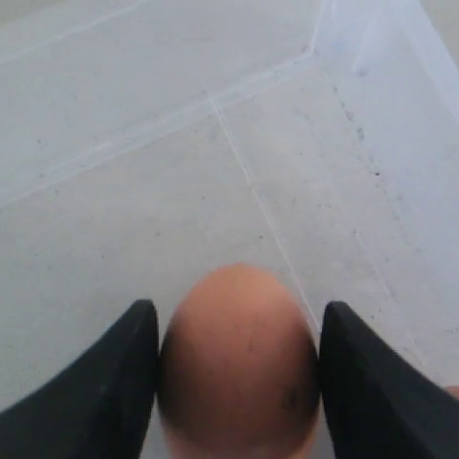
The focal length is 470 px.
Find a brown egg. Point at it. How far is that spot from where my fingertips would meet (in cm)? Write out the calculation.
Where the fingertips would meet: at (241, 334), depth ≈ 12.0 cm
Brown egg: at (239, 394), depth ≈ 10.2 cm
Ahead = object depth - fingertip depth = 10.2 - 12.0 = -1.8 cm
Right of the fingertips ≈ 0.0 cm
Down from the fingertips ≈ 0.8 cm
Straight-line distance = √(ahead² + right² + down²) = √((-1.8)² + 0.0² + 0.8²) = 2.0 cm
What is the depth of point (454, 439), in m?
0.07
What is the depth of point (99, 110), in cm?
17.1
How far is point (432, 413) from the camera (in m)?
0.07
